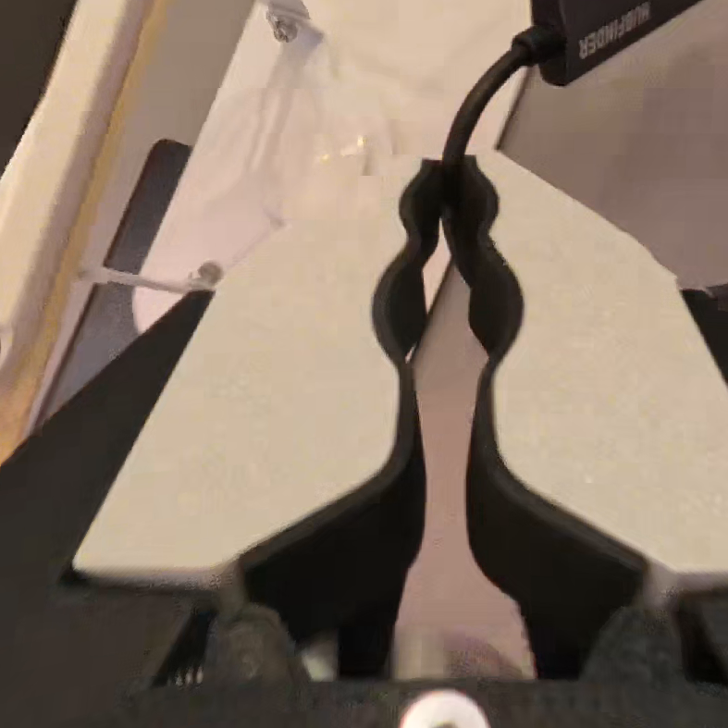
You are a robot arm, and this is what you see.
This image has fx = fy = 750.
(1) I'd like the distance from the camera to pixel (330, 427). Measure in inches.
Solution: ~3.1 in
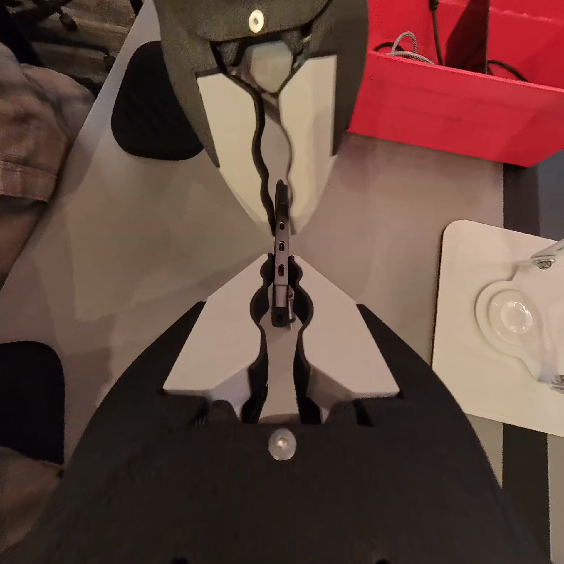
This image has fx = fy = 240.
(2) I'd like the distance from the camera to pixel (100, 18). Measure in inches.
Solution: ~52.5 in
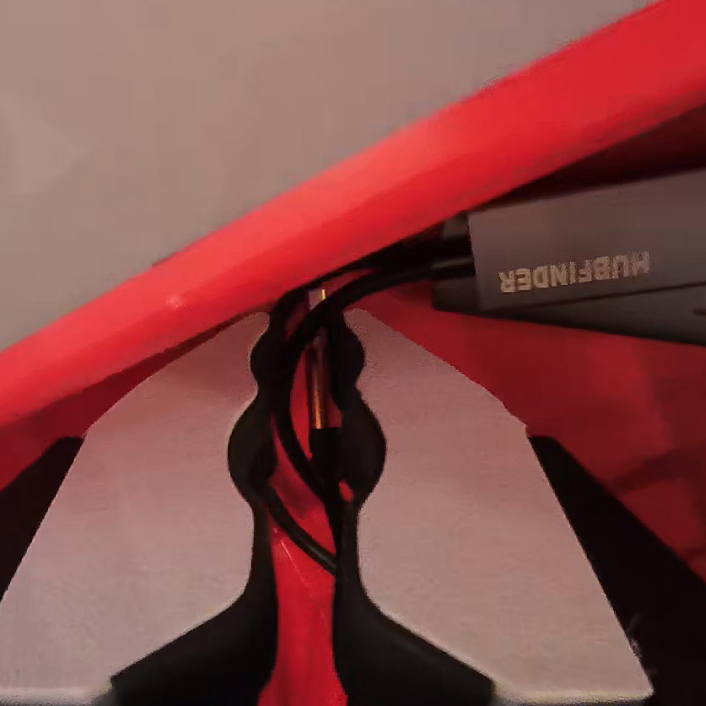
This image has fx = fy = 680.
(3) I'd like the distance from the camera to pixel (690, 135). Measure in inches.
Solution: ~5.1 in
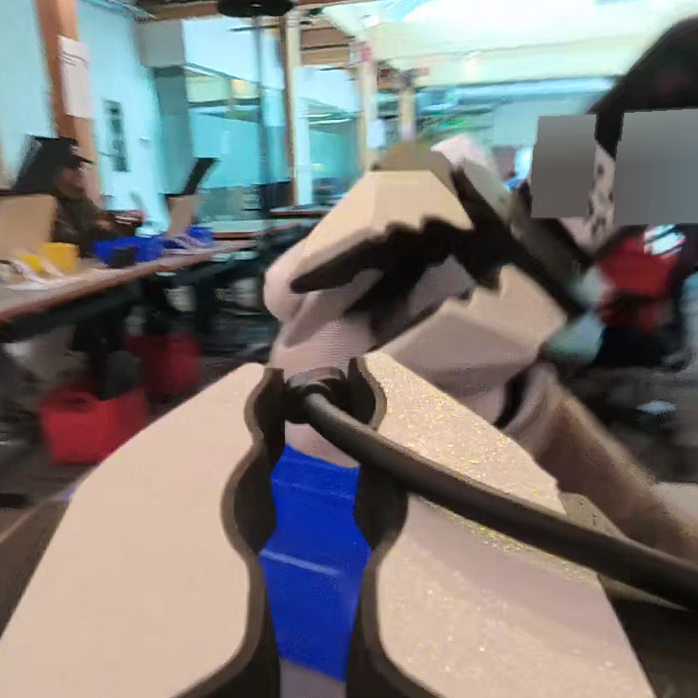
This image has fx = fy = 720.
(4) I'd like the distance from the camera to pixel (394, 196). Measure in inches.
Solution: ~8.0 in
